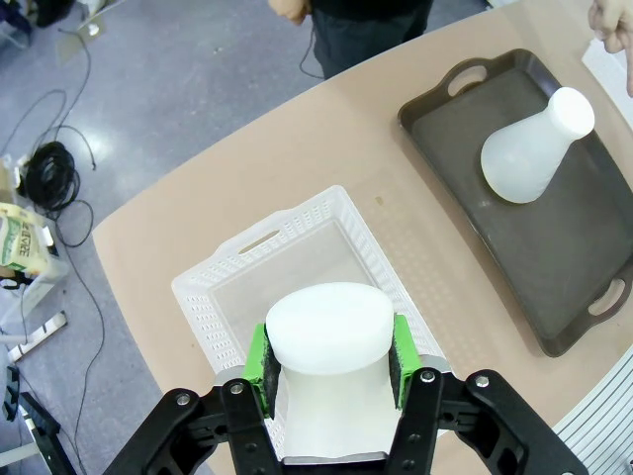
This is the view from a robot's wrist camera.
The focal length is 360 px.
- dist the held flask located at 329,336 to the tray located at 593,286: 48.6 cm
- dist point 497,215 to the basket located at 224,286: 36.3 cm
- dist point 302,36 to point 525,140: 141.0 cm
